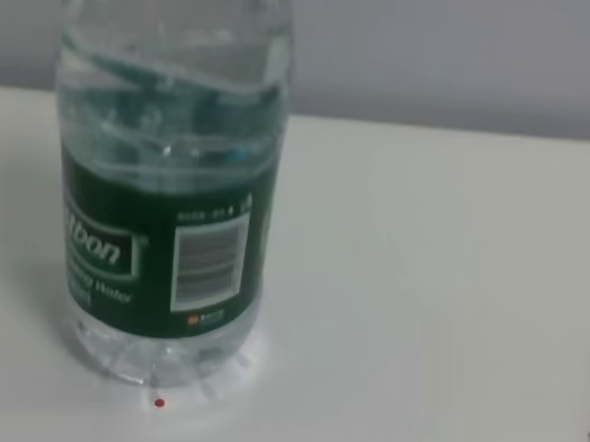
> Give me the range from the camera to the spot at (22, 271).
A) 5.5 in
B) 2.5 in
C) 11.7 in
C) 11.7 in
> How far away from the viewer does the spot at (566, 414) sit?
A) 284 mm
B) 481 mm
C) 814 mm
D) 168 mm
A) 284 mm
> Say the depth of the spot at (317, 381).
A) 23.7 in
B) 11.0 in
B) 11.0 in
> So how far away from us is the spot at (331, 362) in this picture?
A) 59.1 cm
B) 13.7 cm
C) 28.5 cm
C) 28.5 cm
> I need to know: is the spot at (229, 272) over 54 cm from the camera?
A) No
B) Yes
A) No
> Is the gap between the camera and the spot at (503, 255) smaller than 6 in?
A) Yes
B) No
B) No
